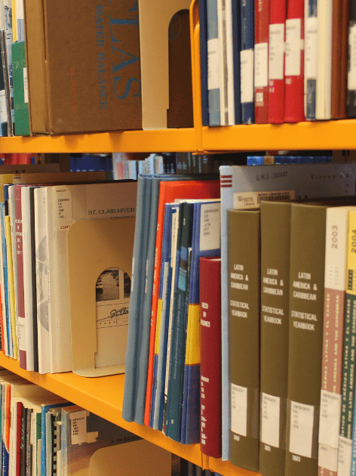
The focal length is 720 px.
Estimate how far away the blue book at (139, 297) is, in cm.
96.2
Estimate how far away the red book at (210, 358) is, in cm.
83.9
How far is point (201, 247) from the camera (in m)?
0.862
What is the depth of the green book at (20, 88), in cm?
113.5
